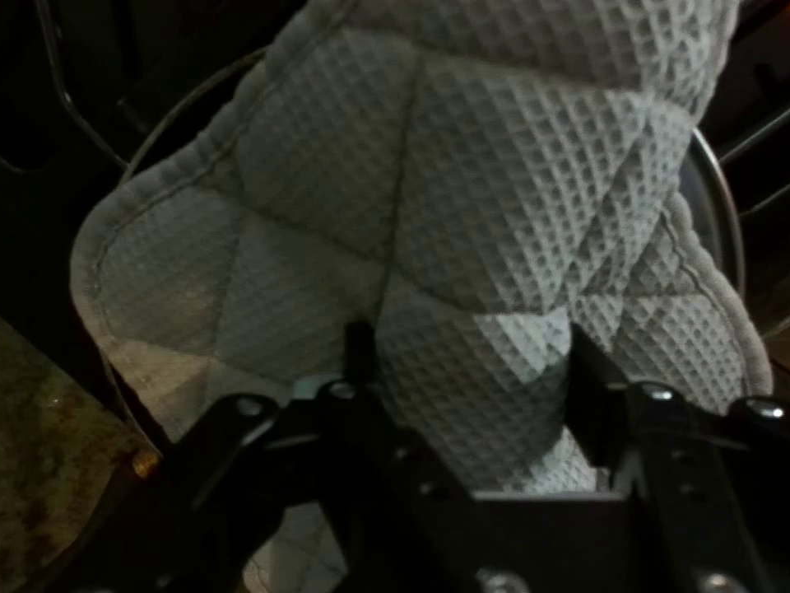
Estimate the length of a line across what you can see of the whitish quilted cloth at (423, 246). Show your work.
Actual span ≈ 17.1 cm
Endpoints: (76, 246), (698, 246)
Span in pixels = 698 - 76 = 622 px
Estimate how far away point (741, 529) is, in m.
0.080
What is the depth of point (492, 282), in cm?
13.9
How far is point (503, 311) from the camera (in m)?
0.141
